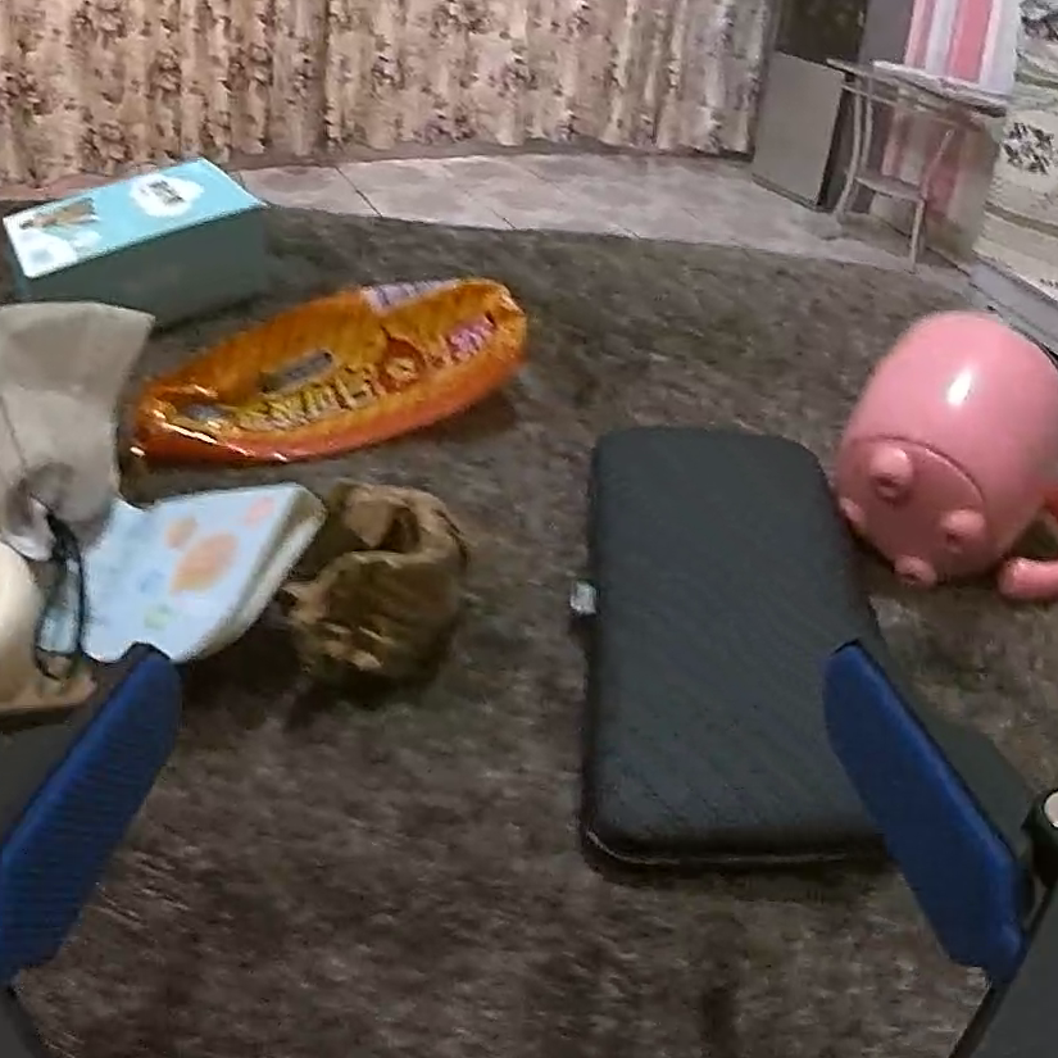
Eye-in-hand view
Does hugging the left side of the frame give more or less clearance from the teal box located at (x=171, y=245) than hugging the right side?
Less.

Would the horizontal pixel coordinate of the centre be smaller than that of the teal box located at (x=171, y=245)?
No.

